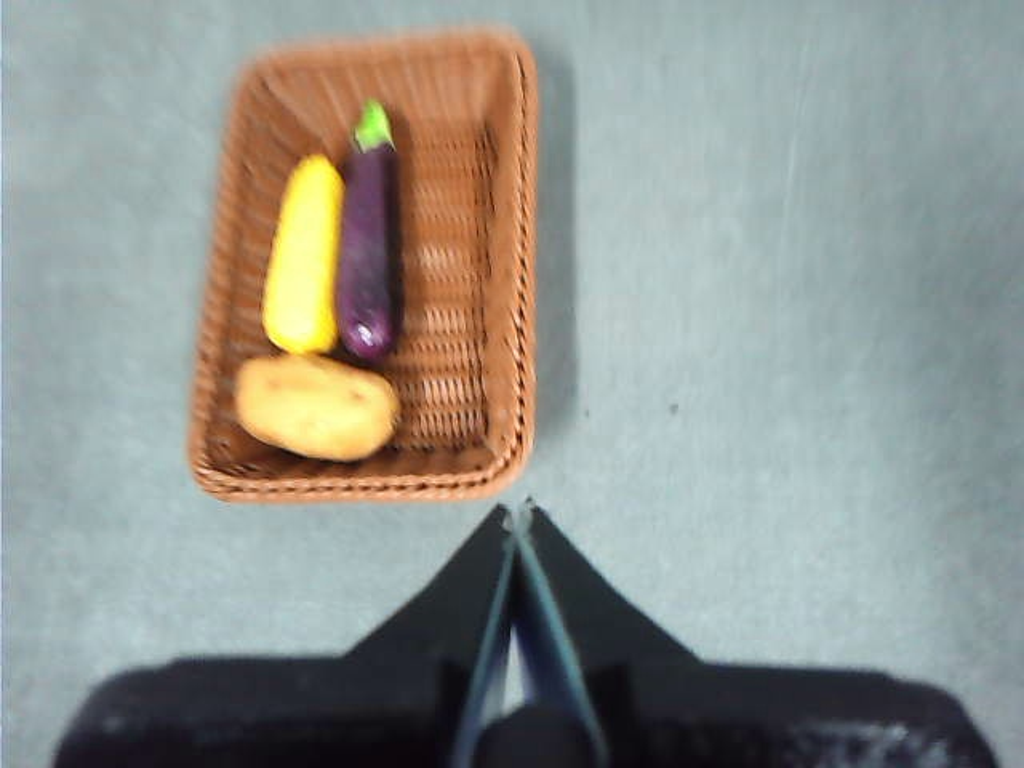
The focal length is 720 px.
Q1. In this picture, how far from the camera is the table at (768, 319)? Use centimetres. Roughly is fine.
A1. The table at (768, 319) sits about 44 cm away.

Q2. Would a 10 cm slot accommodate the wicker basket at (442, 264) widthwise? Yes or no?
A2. No

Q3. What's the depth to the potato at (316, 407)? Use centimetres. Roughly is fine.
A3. It's roughly 39 cm from the lens.

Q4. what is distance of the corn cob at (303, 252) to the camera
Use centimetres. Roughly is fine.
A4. I'd estimate 43 cm.

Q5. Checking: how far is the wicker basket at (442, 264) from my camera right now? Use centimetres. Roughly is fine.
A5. I'd say 47 cm.

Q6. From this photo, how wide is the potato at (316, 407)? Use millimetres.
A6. Probably around 57 mm.

